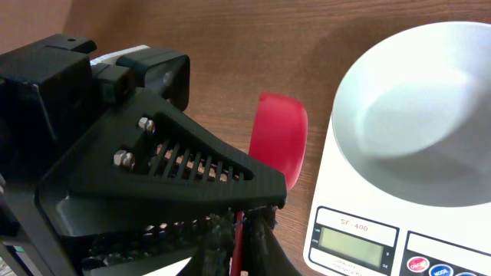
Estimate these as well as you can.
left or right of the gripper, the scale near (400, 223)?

Right.

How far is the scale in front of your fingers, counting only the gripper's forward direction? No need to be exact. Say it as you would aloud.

Eighty-five millimetres.

